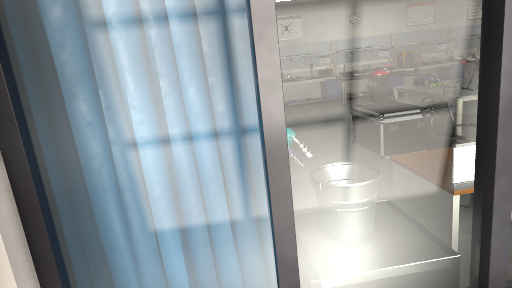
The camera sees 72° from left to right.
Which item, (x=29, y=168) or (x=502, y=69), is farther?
(x=502, y=69)

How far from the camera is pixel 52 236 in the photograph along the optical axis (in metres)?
0.84

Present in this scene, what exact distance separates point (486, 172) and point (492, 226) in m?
0.15

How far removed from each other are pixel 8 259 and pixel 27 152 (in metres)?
0.23

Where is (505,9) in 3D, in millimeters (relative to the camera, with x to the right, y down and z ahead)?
(587, -316, 834)

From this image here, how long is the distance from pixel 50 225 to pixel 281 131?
1.932 ft

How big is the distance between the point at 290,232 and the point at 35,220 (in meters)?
0.60

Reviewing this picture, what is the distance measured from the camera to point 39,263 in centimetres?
83.2

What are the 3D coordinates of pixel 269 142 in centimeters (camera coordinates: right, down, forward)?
(3.2, -0.4, 83.5)

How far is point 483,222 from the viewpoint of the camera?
1.00m

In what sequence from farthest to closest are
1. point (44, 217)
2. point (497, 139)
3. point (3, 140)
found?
point (497, 139)
point (44, 217)
point (3, 140)

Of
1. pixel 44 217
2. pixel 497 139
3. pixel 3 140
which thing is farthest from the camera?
pixel 497 139

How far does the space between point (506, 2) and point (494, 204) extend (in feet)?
1.68

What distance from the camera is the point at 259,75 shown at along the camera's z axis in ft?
2.61

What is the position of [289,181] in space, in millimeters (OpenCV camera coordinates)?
(82, 91, 864)

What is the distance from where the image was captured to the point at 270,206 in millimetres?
884

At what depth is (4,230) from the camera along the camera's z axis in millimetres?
742

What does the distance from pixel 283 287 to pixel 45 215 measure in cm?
60.8

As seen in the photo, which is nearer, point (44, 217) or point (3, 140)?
point (3, 140)

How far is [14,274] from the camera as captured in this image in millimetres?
755

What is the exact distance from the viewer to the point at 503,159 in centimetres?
92.5

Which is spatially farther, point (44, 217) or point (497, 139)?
point (497, 139)

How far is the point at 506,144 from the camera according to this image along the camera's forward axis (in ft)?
3.01
